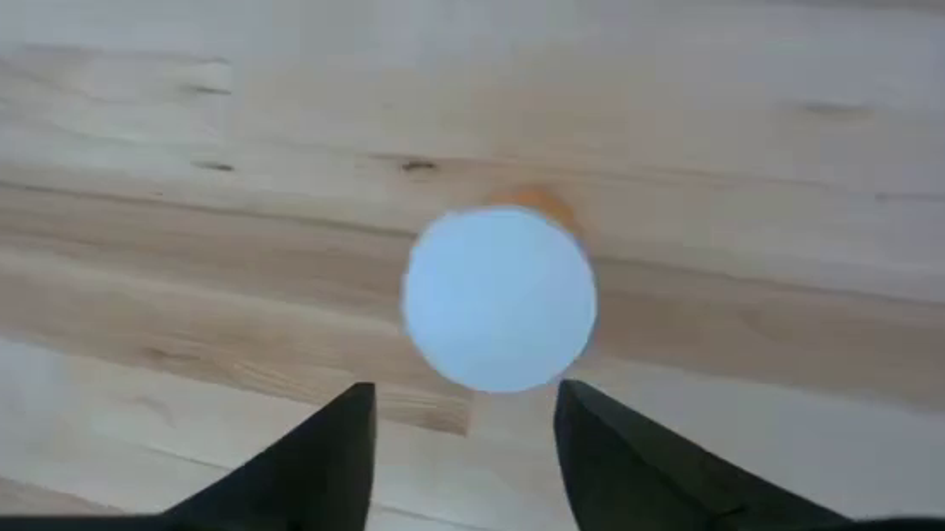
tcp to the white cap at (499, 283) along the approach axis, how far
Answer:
Looks like 0.024 meters.
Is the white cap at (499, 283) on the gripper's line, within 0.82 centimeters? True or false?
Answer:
false
